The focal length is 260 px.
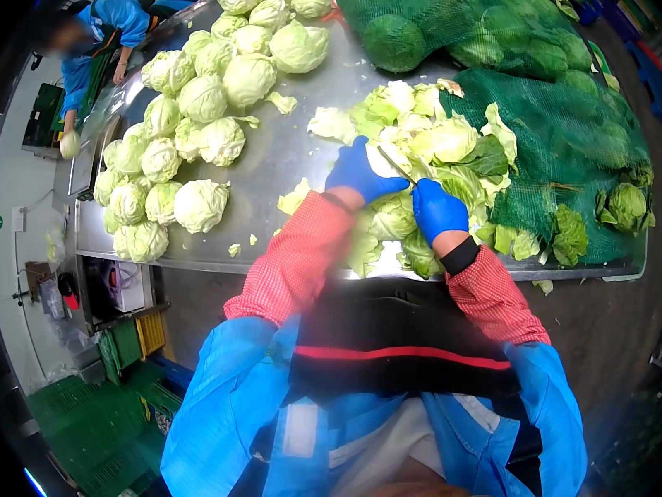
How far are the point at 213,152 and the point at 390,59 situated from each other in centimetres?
42.9

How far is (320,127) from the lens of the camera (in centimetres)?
50.5

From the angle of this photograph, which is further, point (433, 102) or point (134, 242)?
point (134, 242)

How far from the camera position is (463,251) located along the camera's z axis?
0.35m

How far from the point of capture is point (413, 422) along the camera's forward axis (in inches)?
5.93

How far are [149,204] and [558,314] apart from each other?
1.89 meters

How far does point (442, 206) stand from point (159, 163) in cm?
59.8

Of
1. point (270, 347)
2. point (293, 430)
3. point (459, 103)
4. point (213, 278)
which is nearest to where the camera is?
point (293, 430)

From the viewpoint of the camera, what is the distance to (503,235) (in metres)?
0.42

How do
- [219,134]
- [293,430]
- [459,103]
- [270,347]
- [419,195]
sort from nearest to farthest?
[293,430]
[270,347]
[419,195]
[459,103]
[219,134]

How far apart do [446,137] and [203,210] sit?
1.693 feet

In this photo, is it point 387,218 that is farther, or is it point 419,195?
point 387,218

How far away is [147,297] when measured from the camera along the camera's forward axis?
1.38m

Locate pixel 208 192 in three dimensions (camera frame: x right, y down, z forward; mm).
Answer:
(-270, -122, 503)

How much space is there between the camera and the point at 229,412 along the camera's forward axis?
162mm

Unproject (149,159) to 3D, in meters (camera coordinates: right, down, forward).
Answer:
(-0.428, -0.204, 0.457)

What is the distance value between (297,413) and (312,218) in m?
0.24

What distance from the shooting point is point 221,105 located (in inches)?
18.29

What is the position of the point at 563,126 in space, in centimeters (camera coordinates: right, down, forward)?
(51.6, -27.6, 33.5)

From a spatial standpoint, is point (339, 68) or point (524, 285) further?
point (524, 285)

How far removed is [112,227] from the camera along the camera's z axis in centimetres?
59.5

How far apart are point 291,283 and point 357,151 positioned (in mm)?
242

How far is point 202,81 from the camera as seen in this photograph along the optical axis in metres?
0.40
